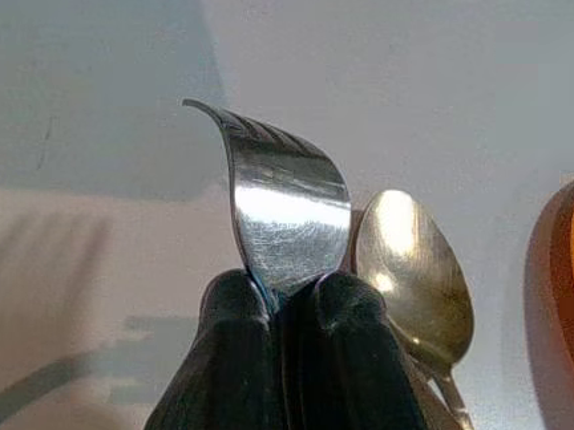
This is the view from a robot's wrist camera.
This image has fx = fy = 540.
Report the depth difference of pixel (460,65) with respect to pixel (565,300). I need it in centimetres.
~10.7 cm
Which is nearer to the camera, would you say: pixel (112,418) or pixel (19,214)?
pixel (112,418)
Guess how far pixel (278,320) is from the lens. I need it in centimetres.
~9.2 cm
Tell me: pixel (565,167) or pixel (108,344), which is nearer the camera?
pixel (108,344)
